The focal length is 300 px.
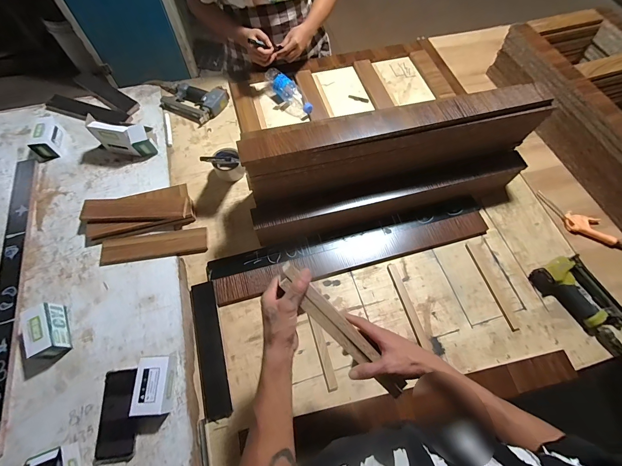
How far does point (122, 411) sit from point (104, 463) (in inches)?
3.56

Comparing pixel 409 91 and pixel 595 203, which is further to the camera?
pixel 409 91

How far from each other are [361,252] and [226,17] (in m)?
0.92

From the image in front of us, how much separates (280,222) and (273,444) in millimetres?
455

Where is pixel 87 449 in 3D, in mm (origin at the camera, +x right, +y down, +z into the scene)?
(-451, 438, 607)

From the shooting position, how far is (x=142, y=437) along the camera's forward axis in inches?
24.42

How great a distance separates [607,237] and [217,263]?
109.6cm

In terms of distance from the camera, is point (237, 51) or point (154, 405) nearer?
point (154, 405)

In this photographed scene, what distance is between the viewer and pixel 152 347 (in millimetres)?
693

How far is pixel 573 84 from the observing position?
0.89 m

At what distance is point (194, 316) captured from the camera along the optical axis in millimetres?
729

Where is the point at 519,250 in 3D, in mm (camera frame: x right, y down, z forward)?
(583, 48, 839)

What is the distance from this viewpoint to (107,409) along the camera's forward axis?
0.64 m

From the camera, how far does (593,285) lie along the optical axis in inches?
30.37

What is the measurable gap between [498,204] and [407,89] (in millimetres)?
536

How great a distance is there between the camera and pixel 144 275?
2.538ft

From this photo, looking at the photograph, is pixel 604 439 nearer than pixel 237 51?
No

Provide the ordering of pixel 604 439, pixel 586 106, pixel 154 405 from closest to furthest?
pixel 154 405 < pixel 586 106 < pixel 604 439

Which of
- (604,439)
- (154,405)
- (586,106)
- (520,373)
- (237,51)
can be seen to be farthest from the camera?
(604,439)

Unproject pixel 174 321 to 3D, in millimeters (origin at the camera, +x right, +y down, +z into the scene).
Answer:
(-329, 214, 725)

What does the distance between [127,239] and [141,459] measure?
0.51 m

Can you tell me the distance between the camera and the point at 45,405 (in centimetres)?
63.6

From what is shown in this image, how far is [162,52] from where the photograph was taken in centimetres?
199.2
